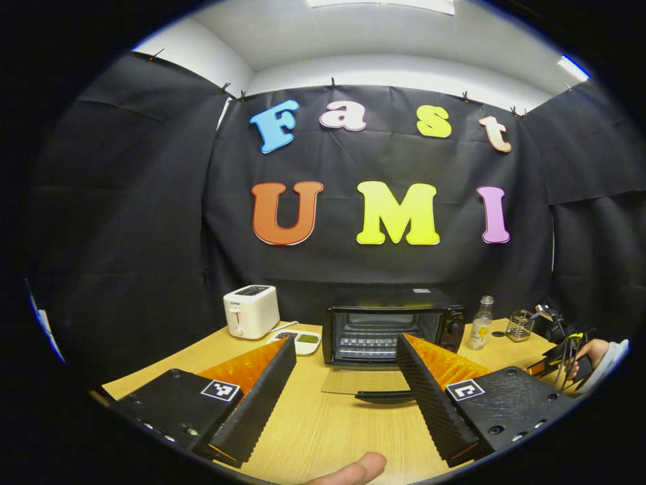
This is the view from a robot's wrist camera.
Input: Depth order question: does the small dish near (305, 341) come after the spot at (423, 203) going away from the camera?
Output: no
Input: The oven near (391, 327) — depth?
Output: 59.7 cm
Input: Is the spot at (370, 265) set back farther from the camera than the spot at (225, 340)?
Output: yes
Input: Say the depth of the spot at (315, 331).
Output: 68.5 cm
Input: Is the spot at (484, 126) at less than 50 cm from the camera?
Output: no
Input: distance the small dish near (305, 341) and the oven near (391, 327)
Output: 27.0 cm
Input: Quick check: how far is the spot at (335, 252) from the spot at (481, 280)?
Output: 63.1 cm
